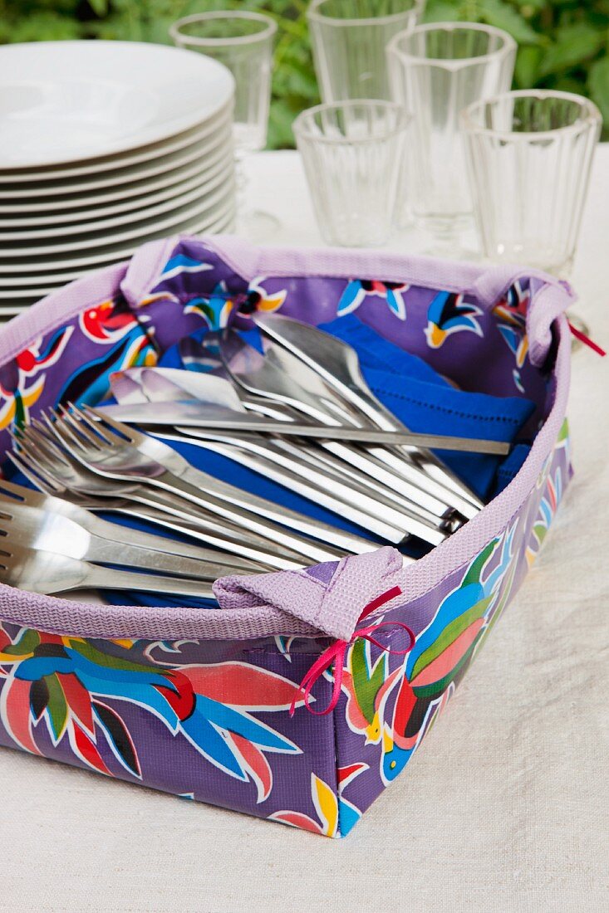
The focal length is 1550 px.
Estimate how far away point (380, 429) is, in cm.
77.1
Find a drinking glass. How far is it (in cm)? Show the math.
Location: (436, 109)
Opposite edges: (434, 250), (453, 21)
Size in pixels = √((453 − 434)² + (250 − 21)²) = 230 px
True size ≈ 14.7 cm
Distance from the camera = focal length × true size / size in pixels = 1550 × 14.7 / 230 = 99.1 cm
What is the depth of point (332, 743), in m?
0.62
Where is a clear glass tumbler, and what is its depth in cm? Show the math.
Location: (250, 89)
Opposite edges: (226, 12), (264, 233)
Size in pixels = √((264 − 226)² + (233 − 12)²) = 224 px
True size ≈ 15.5 cm
Distance from the camera = focal length × true size / size in pixels = 1550 × 15.5 / 224 = 107.3 cm
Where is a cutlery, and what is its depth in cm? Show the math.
Location: (273, 427)
Opposite edges: (101, 409), (508, 449)
Size in pixels = √((508 − 101)² + (449 − 409)²) = 409 px
True size ≈ 20.5 cm
Distance from the camera = focal length × true size / size in pixels = 1550 × 20.5 / 409 = 77.7 cm
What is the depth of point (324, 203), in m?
0.95
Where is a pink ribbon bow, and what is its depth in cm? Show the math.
Location: (340, 651)
Opposite edges: (290, 715), (400, 589)
Size in pixels = √((400 − 290)² + (715 − 589)²) = 167 px
True size ≈ 6.4 cm
Distance from the camera = focal length × true size / size in pixels = 1550 × 6.4 / 167 = 59.4 cm
